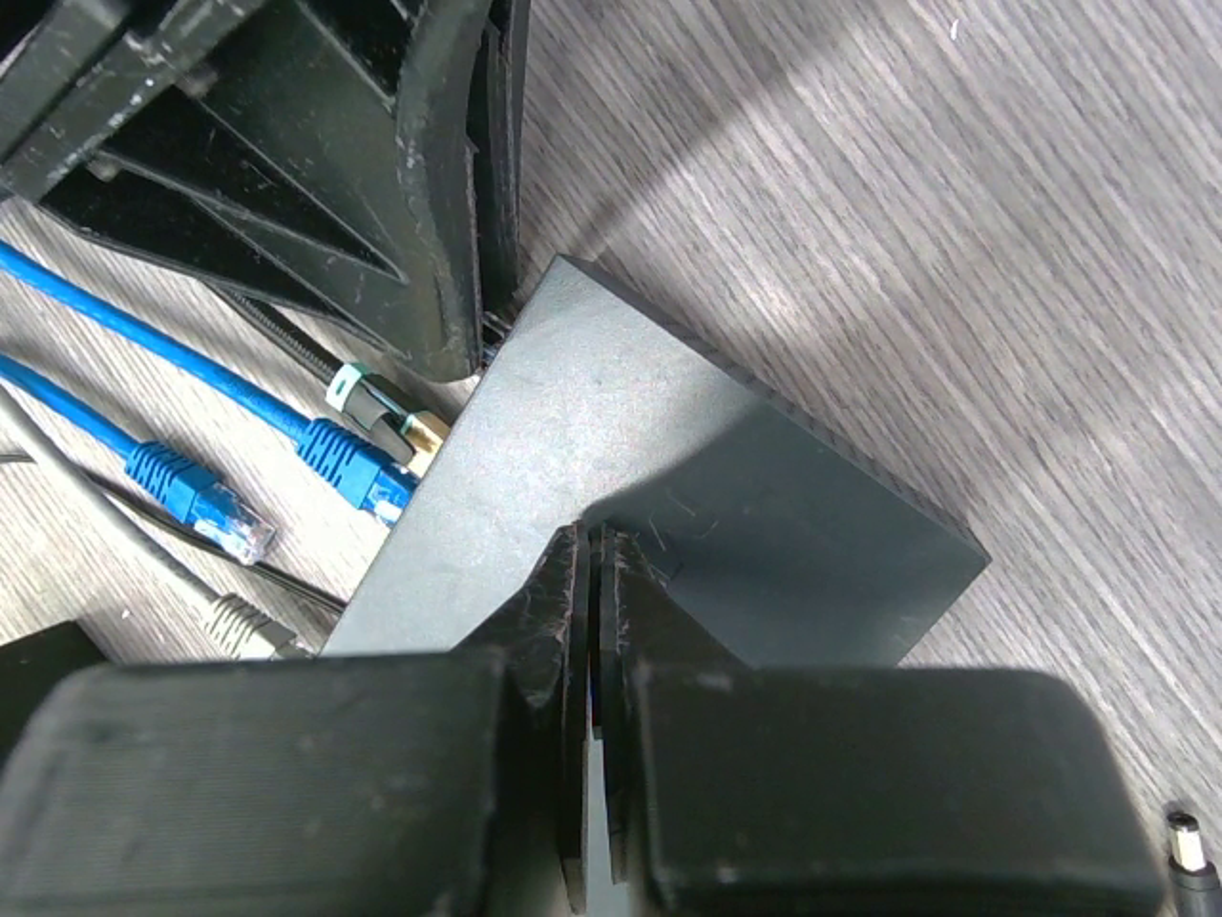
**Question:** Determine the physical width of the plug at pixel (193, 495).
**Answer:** About 1.6 centimetres across.

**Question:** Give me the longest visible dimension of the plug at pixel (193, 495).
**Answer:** Probably 4.4 centimetres.

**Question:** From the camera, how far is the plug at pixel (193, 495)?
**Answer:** About 19.8 centimetres from the camera.

